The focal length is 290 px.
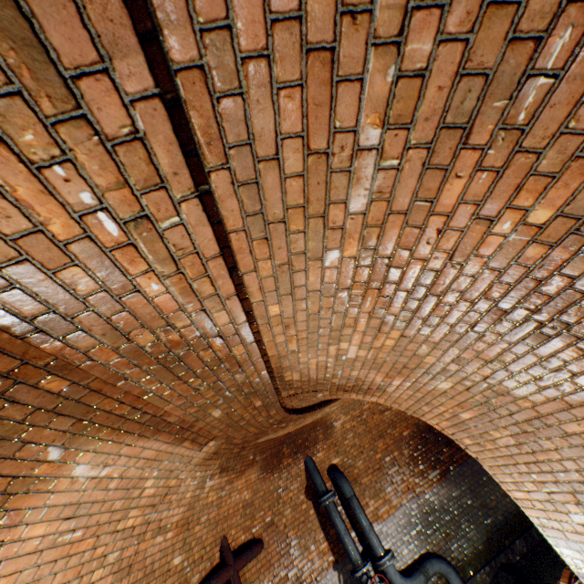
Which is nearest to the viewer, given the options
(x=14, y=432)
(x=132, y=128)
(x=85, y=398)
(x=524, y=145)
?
(x=132, y=128)

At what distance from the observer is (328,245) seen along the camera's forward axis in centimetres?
151

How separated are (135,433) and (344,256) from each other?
84.2 inches

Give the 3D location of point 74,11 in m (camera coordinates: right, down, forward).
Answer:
(-0.43, -0.55, 0.57)

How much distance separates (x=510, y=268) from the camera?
147 centimetres

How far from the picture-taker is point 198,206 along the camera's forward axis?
1.03 m

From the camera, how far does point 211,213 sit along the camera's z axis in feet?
3.98

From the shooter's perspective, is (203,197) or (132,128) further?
(203,197)

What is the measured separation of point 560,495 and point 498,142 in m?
3.29

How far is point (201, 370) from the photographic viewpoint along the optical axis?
1979mm

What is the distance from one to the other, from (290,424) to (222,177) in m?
4.98

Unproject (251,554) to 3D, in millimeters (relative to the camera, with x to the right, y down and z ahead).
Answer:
(-724, 4675, 5203)

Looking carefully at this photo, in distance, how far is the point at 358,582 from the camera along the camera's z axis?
612cm

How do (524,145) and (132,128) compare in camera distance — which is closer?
(132,128)

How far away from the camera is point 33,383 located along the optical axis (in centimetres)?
139

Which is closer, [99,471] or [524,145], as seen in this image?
[524,145]

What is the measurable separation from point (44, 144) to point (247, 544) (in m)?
7.00

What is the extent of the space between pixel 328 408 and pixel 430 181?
5.45 m

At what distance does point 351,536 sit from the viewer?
6055mm

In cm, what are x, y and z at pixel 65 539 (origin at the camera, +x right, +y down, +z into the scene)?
(-166, 181, 214)

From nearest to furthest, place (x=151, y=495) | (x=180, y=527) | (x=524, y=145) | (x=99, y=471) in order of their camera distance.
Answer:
(x=524, y=145)
(x=99, y=471)
(x=151, y=495)
(x=180, y=527)

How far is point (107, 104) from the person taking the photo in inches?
27.7

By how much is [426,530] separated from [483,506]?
4.95ft
